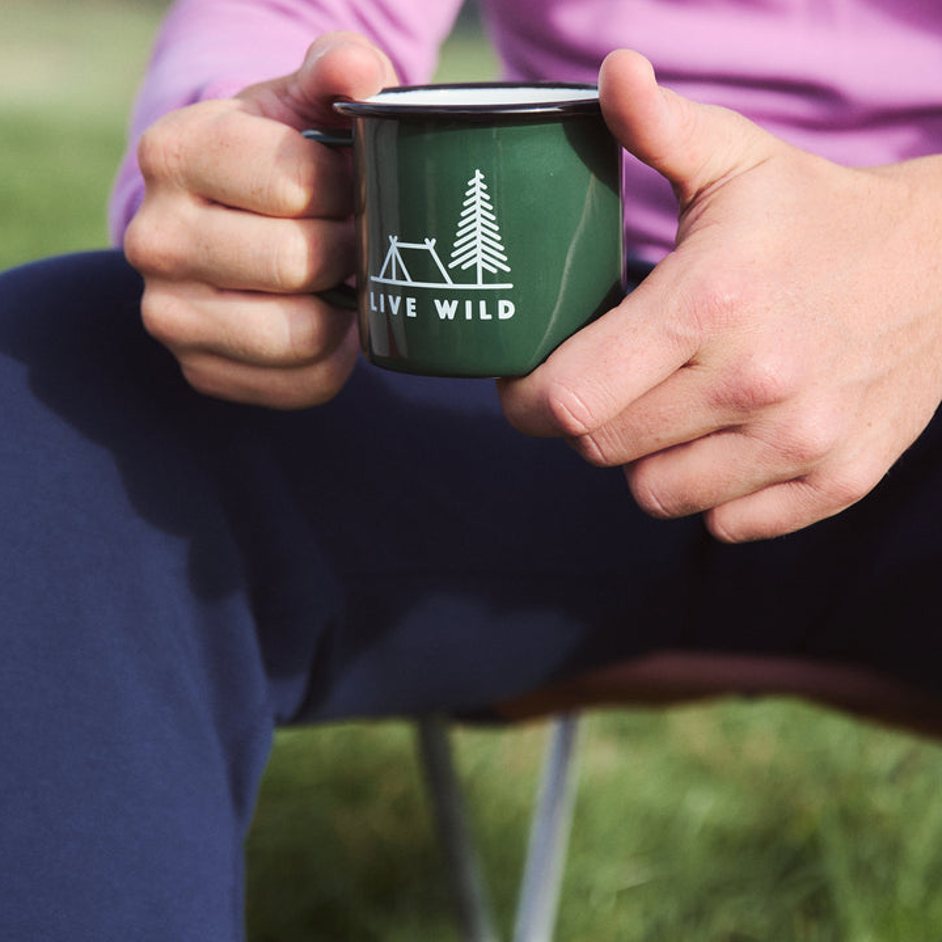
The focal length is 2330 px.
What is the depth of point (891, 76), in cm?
88.1
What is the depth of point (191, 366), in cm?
72.2
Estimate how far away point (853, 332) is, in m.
0.67
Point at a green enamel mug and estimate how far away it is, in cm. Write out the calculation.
Location: (481, 223)
Endpoints: (447, 376), (516, 84)
Size in pixels = sqrt((516 - 447)^2 + (376 - 84)^2) = 300 px
Actual size: about 8.4 cm
Depth = focal length * actual size / size in pixels = 2330 * 8.4 / 300 = 65.2 cm
